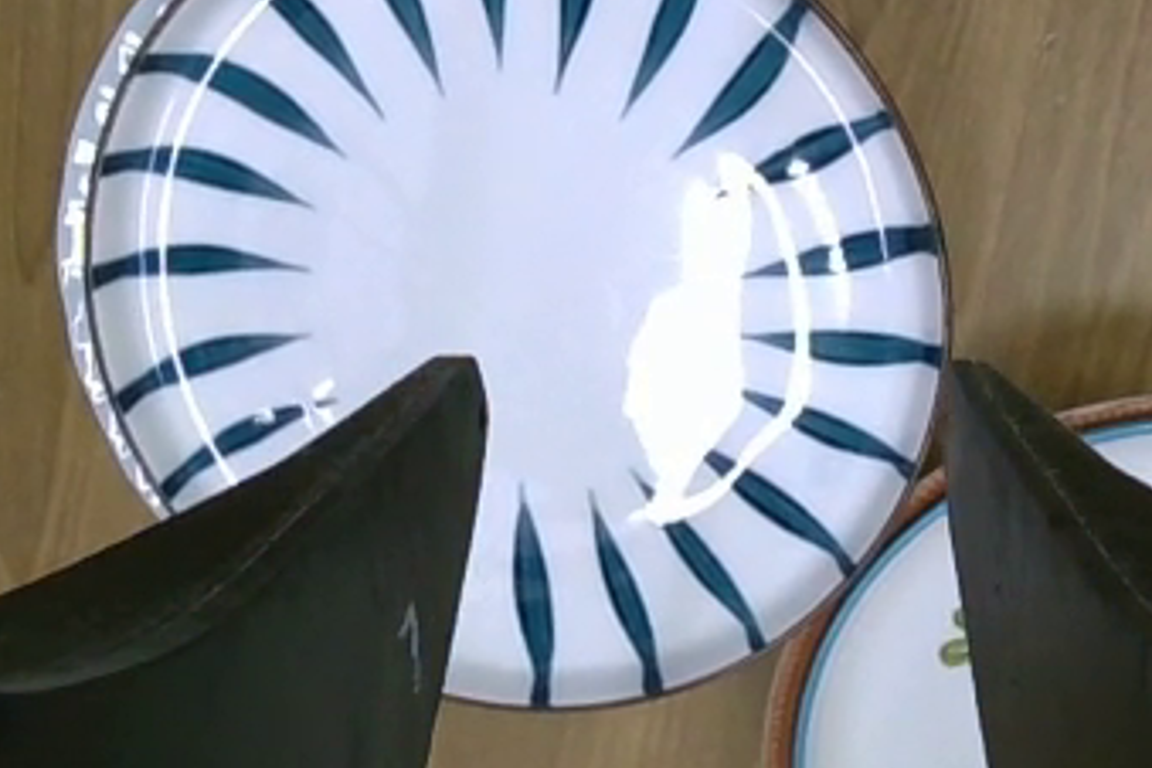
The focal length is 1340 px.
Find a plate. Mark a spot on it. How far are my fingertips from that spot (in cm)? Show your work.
Where the fingertips would meet: at (709, 388), depth ≈ 14.9 cm
Plate: at (497, 110), depth ≈ 30.4 cm
Ahead = object depth − fingertip depth = 30.4 − 14.9 = 15.5 cm
Right of the fingertips ≈ -5.5 cm
Down from the fingertips ≈ -4.4 cm
Straight-line distance = √(ahead² + right² + down²) = √(15.5² + (-5.5)² + (-4.4)²) = 17.0 cm
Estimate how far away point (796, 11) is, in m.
0.284
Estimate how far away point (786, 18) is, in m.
0.288
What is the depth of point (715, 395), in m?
0.315
